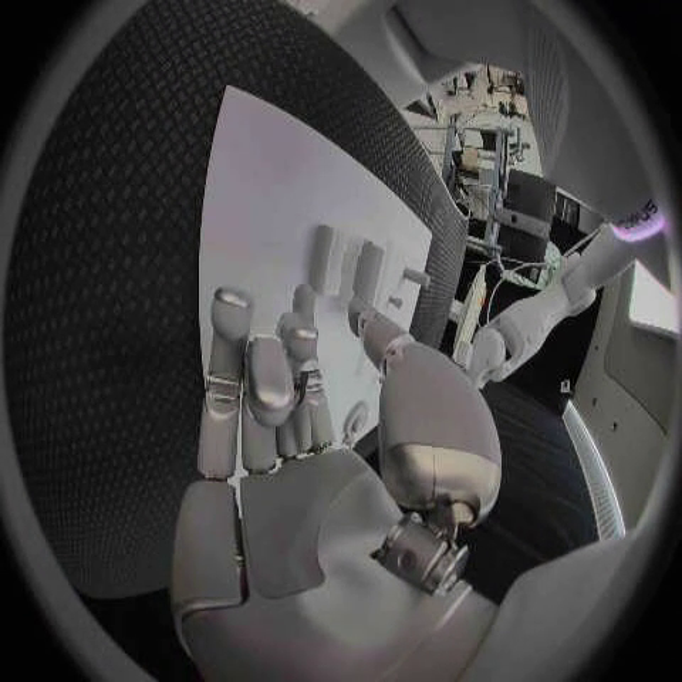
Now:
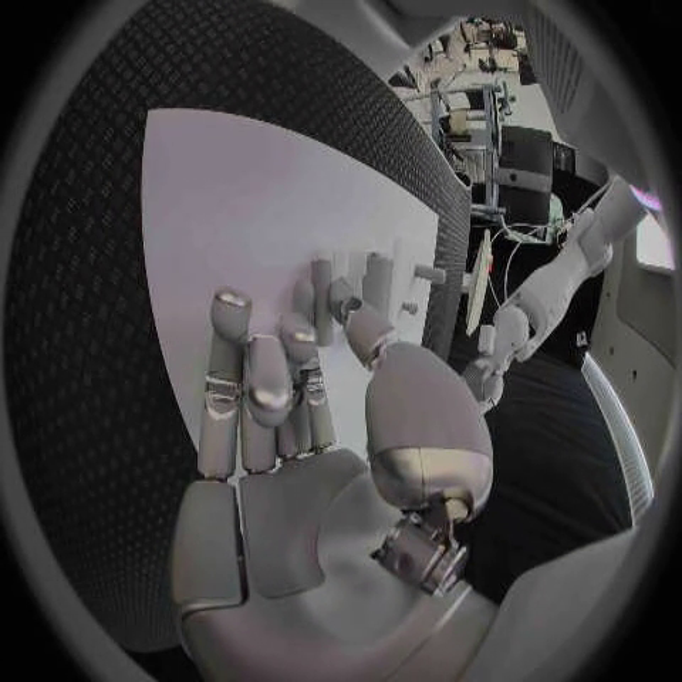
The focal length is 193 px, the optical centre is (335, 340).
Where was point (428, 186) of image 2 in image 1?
[424, 203]
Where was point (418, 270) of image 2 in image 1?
[407, 271]
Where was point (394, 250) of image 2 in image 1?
[386, 248]
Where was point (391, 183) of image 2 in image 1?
[390, 192]
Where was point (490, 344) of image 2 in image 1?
[467, 359]
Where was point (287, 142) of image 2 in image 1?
[313, 139]
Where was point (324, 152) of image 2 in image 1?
[339, 153]
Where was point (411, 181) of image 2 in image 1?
[409, 195]
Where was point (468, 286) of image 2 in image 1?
[457, 314]
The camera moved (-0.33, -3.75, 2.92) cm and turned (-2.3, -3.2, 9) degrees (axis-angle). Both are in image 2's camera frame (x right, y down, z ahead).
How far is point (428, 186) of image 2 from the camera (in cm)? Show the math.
Same point in image 1: (424, 203)
Lens distortion: too large to triangulate
Depth ≈ 24.8 cm
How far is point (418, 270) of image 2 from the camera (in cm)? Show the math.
Same point in image 1: (407, 271)
Lens distortion: too large to triangulate
Depth ≈ 24.6 cm
